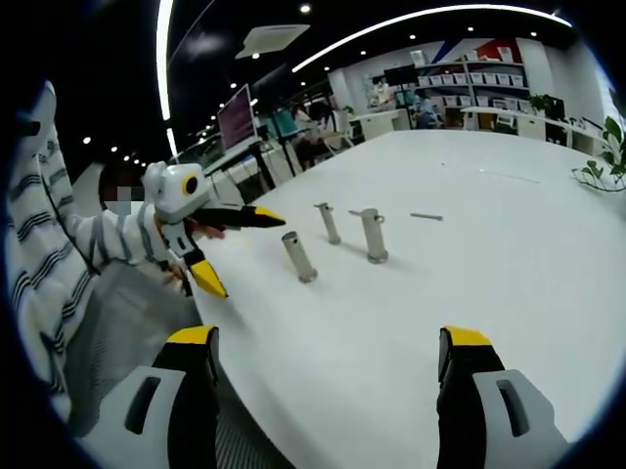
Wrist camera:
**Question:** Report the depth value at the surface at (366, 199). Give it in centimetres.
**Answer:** 39.8 centimetres

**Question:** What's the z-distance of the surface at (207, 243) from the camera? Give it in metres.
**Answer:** 0.486 metres

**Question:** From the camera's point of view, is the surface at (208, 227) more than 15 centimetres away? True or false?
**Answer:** true

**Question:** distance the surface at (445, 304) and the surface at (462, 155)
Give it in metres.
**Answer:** 0.502 metres

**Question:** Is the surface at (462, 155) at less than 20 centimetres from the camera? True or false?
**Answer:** false

